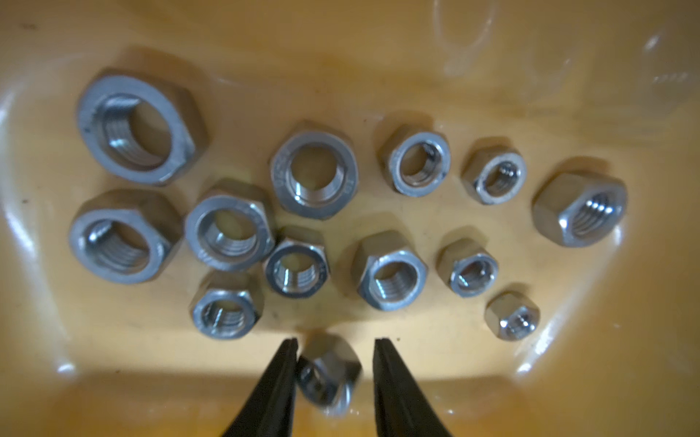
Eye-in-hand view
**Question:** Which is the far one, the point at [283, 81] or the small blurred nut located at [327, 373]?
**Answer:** small blurred nut located at [327, 373]

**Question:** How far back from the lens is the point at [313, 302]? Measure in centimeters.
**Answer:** 9.5

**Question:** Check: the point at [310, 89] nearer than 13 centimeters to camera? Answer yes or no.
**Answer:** Yes

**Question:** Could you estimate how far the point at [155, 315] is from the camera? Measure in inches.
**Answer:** 3.5

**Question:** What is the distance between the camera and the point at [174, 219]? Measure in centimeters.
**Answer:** 7.4

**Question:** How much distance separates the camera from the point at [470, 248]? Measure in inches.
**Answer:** 3.5

